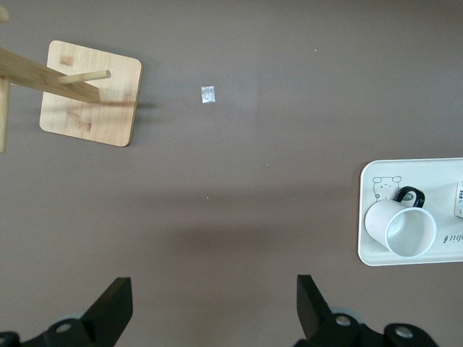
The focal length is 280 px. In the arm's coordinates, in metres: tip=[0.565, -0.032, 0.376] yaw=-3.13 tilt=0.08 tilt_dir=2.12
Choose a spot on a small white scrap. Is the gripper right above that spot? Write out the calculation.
Small white scrap: at (207, 92)
Where the gripper would land: (220, 179)
Gap right in the picture ~ -0.019 m
Gap up in the picture ~ 0.163 m
Picture right, in the arm's axes = (cos(yaw), sin(yaw)) = (cos(-3.13), sin(-3.13)) = (-1.000, -0.012)
Picture up, in the arm's axes = (-sin(yaw), cos(yaw)) = (0.012, -1.000)
Move = gap right * picture right + gap up * picture up = -0.019 * (-1.000, -0.012) + 0.163 * (0.012, -1.000) = (0.021, -0.163) m
Goal = tip + move = (0.565, -0.032) + (0.021, -0.163) = (0.586, -0.195) m
Distance to move = sqrt(0.021**2 + (-0.163)**2) = 0.164 m
Lined up (within 0.02 m)? 0.164 >= 0.02, so no
